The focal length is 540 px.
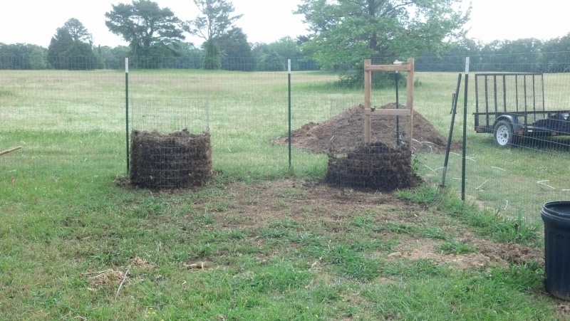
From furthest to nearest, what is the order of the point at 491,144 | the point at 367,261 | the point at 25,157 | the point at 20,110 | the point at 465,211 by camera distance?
the point at 20,110, the point at 491,144, the point at 25,157, the point at 465,211, the point at 367,261

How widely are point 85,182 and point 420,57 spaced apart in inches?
1044

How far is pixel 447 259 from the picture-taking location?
551cm

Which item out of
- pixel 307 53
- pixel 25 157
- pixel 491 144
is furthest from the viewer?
pixel 307 53

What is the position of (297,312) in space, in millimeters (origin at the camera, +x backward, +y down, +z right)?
(-4281, 1197, 98)

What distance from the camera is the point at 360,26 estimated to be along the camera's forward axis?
1239 inches

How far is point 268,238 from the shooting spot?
6.12 meters

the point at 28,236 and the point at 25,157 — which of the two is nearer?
the point at 28,236

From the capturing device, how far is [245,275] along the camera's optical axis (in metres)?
5.01

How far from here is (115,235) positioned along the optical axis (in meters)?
6.23

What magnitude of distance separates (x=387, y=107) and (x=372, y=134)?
0.73 metres

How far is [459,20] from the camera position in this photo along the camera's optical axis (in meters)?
33.4

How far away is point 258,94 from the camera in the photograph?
15109 mm

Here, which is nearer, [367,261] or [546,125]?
[367,261]

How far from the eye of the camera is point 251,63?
11.6 meters

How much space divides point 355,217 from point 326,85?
25.3ft

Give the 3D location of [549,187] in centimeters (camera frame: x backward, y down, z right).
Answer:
(-883, 44, 431)

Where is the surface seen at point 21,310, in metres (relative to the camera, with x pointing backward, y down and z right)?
(-4.33, 1.20, -2.10)

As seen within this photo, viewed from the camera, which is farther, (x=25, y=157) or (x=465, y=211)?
(x=25, y=157)

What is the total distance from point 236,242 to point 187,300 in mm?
1546

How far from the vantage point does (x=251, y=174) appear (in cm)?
950

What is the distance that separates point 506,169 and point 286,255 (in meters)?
6.48

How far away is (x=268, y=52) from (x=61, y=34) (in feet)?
75.0
